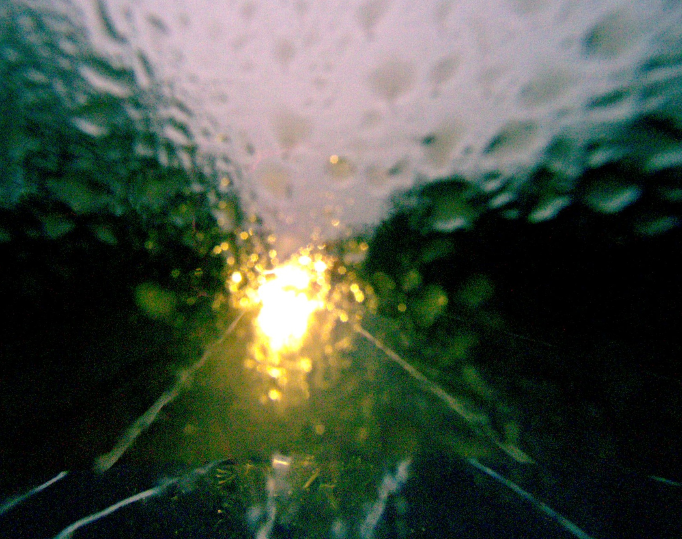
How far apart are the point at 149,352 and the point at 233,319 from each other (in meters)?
4.80

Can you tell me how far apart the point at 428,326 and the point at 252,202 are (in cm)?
4137

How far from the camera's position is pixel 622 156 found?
14.6 metres

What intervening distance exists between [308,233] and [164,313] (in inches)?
2181

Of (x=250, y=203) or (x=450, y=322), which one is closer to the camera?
(x=450, y=322)

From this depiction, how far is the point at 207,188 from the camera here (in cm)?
4035

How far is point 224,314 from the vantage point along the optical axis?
14.1 m

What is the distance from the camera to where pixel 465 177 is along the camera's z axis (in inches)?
1359

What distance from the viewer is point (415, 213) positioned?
128 feet

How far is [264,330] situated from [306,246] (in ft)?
203

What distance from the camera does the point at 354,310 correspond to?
47.3 ft

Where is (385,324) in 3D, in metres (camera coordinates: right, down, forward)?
(1.21, 1.57, 10.83)

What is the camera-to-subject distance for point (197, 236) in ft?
130

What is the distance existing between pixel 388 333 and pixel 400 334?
1.02 ft

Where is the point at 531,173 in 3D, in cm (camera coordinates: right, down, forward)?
(1276, -656, 2754)

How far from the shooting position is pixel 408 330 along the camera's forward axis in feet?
32.4

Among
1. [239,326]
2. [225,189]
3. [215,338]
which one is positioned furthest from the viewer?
[225,189]

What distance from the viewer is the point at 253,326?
10.5 meters

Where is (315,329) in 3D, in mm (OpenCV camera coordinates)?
(-701, 1612, 9919)

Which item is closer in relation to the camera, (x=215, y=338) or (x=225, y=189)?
(x=215, y=338)

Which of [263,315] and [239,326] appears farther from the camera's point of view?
[263,315]

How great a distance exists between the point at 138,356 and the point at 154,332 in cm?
345

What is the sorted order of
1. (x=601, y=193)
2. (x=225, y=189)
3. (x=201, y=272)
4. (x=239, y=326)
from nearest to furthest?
(x=239, y=326)
(x=601, y=193)
(x=201, y=272)
(x=225, y=189)
